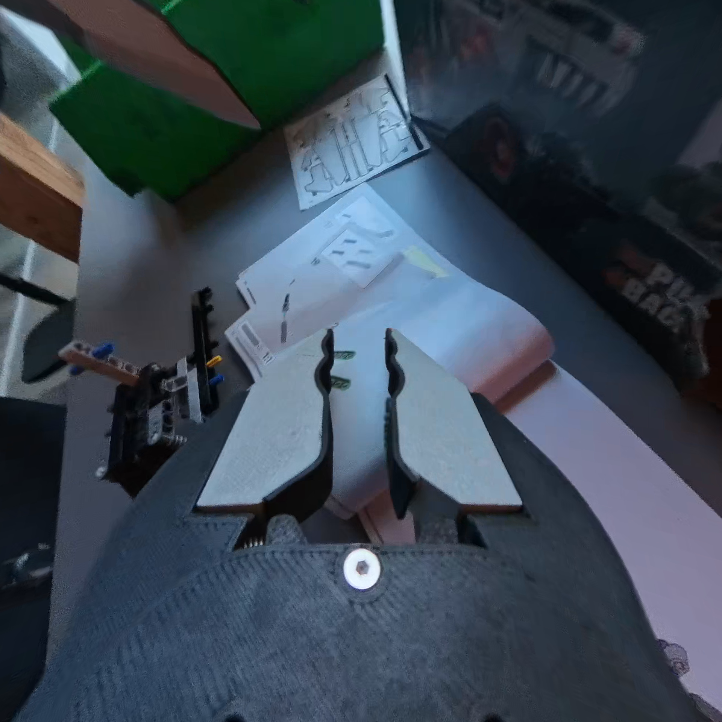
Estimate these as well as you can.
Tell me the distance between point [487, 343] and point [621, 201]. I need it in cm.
7.1
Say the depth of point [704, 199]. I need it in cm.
9.0
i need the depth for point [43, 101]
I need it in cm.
294.8
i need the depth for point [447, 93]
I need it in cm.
17.5
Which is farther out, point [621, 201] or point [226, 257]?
point [226, 257]
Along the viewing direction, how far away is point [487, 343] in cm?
14.0
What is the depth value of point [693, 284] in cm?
10.7
